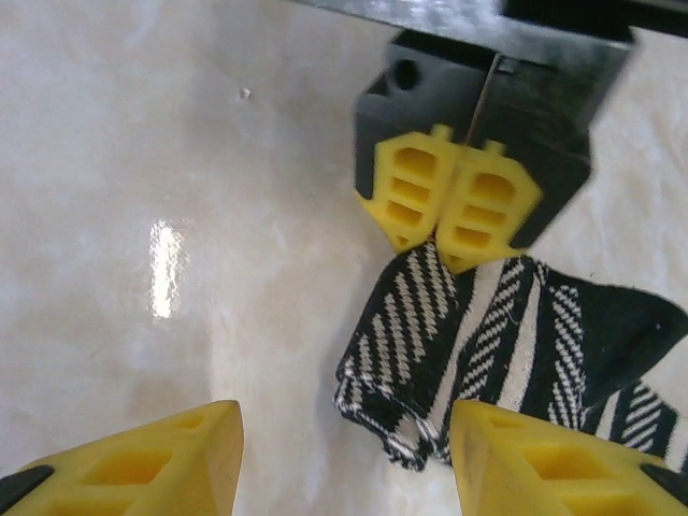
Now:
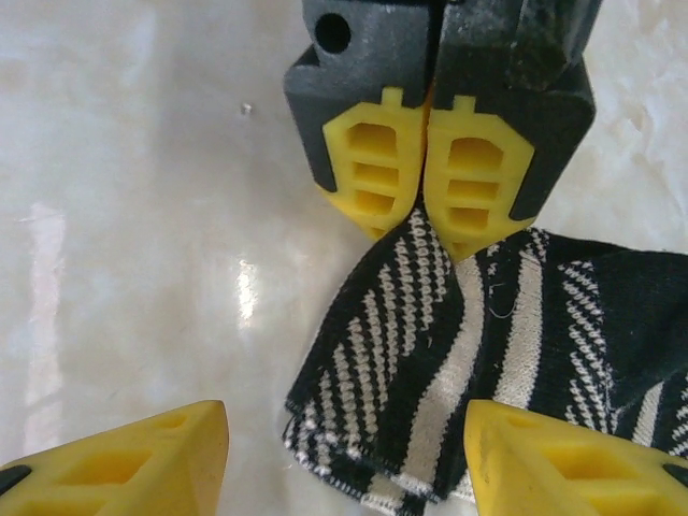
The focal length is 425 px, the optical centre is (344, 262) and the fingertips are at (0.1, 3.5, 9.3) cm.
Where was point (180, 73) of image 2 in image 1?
[184, 47]
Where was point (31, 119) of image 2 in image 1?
[29, 67]
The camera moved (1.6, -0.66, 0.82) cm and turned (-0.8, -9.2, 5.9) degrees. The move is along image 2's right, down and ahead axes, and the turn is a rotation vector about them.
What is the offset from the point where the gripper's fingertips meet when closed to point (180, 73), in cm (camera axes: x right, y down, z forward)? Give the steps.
Same point in image 1: (184, 47)
Lens distortion: small
Without the rotation = (184, 47) rotated by (0.8, 9.2, -5.9) degrees = (237, 64)
Shift in x = 237 − 180 = 57 px
Pixels from centre = 237 − 344 = -107 px
Depth = (focal length × move right − pixels from centre × move ahead) ÷ shift = (425 × 1.6 − (-107) × 0.82) ÷ 57 = (680 − (-87.74)) ÷ 57 = 767.74 ÷ 57 = 13.5 cm
Right of the camera = (x − centre x) × depth ÷ focal length = (180 − 344) × 13.5 ÷ 425 = -5.2 cm
Down from the camera = (y − centre y) × depth ÷ focal length = (73 − 262) × 13.5 ÷ 425 = -6.0 cm
From the fingertips = (right, down, depth) − fingertips = (-5.2, -6.0, 13.5) − (0.1, 3.5, 9.3) = (-5.3, -9.5, 4.2) cm
Between the fingers? no
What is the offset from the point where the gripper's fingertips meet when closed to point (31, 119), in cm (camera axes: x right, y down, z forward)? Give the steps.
Same point in image 1: (29, 67)
Lens distortion: small
Without the rotation = (29, 67) rotated by (0.8, 9.2, -5.9) degrees = (107, 107)
Shift in x = 107 − 31 = 76 px
Pixels from centre = 107 − 344 = -237 px
Depth = (focal length × move right − pixels from centre × move ahead) ÷ shift = (425 × 1.6 − (-237) × 0.82) ÷ 76 = (680 − (-194.34)) ÷ 76 = 874.34 ÷ 76 = 11.5 cm
Right of the camera = (x − centre x) × depth ÷ focal length = (31 − 344) × 11.5 ÷ 425 = -8.5 cm
Down from the camera = (y − centre y) × depth ÷ focal length = (119 − 262) × 11.5 ÷ 425 = -3.9 cm
From the fingertips = (right, down, depth) − fingertips = (-8.5, -3.9, 11.5) − (0.1, 3.5, 9.3) = (-8.6, -7.4, 2.2) cm
Between the fingers? no
